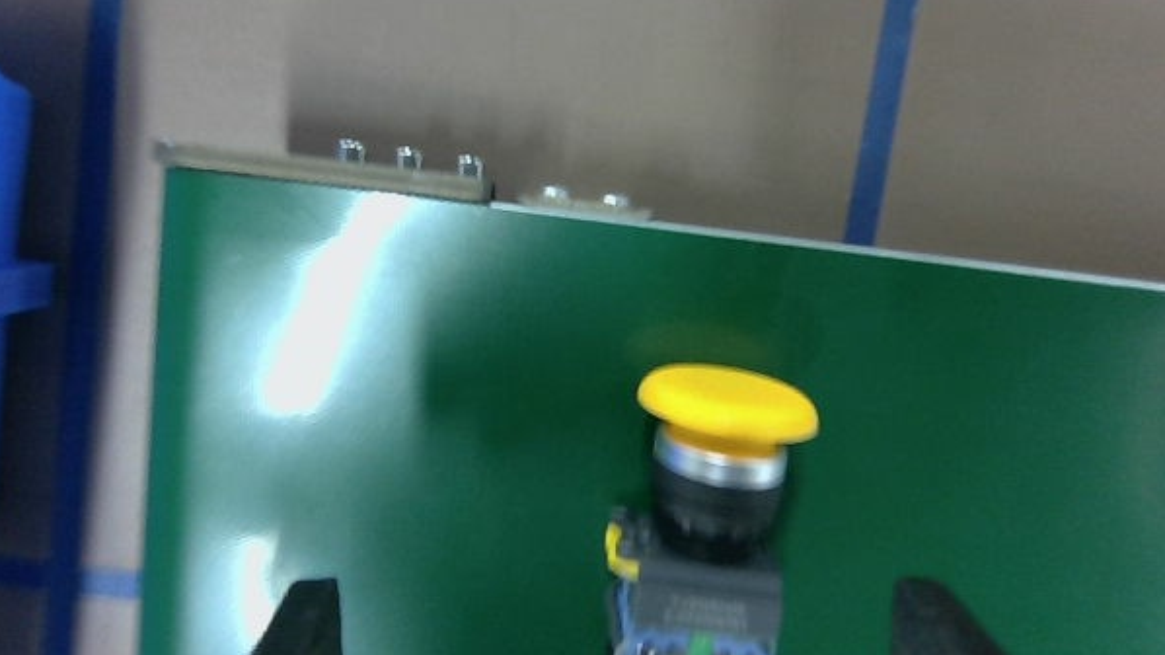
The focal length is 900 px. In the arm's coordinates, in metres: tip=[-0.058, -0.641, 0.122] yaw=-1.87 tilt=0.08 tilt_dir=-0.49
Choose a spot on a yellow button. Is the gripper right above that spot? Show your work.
Yellow button: at (725, 410)
Spot straight below the gripper: (603, 498)
Error right in the image ≈ 0.027 m
Error up in the image ≈ 0.023 m
Image right, in the arm's axes = (cos(yaw), sin(yaw)) = (cos(-1.87), sin(-1.87)) = (-0.295, -0.956)
Image up, in the arm's axes = (-sin(yaw), cos(yaw)) = (0.956, -0.295)
Move = error right × image right + error up × image up = 0.027 × (-0.295, -0.956) + 0.023 × (0.956, -0.295) = (0.014, -0.033) m
Target = tip + move = (-0.058, -0.641) + (0.014, -0.033) = (-0.044, -0.674) m
Distance to move = √(0.014² + (-0.033)²) = 0.036 m
Lined up (within 0.02 m)? 0.036 ≥ 0.02, so no
